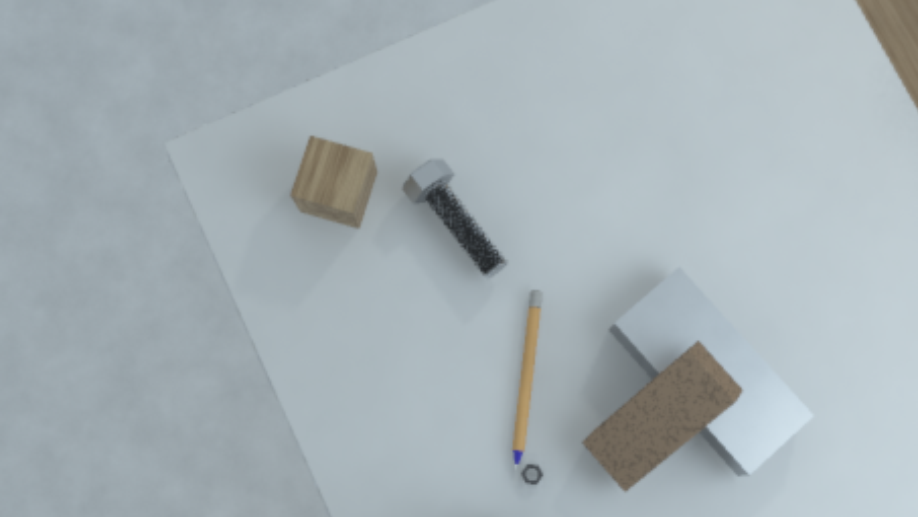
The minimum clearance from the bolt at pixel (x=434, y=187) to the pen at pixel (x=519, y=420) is 2.5 cm.
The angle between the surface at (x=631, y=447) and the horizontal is 31°.
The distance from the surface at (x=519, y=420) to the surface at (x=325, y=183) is 20.6 cm.
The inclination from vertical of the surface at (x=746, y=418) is 90°.
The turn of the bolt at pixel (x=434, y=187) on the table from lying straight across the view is 53°.
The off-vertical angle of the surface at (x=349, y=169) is 90°.
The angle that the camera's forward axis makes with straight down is 13°.
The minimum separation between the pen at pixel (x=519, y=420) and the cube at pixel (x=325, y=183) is 12.8 cm.
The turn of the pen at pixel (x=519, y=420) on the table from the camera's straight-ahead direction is 10°.
